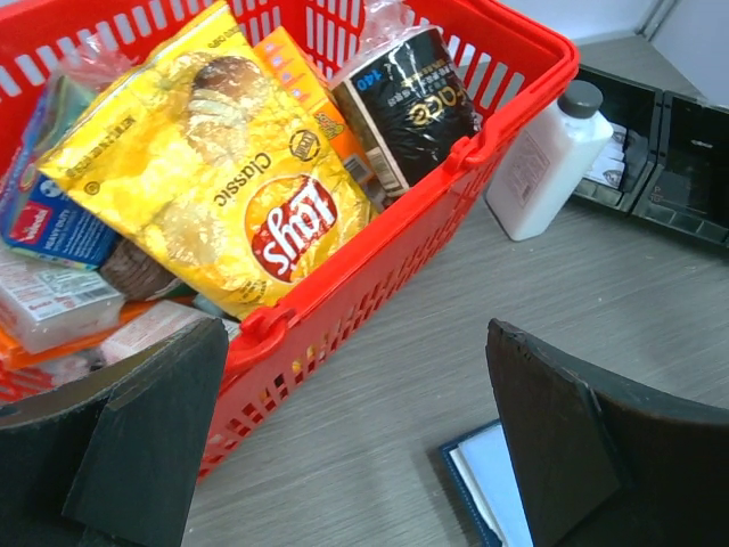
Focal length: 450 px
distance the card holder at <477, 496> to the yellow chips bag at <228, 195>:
30.2 centimeters
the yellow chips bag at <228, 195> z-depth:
33.1 centimeters
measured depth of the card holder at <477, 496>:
35.1 centimeters
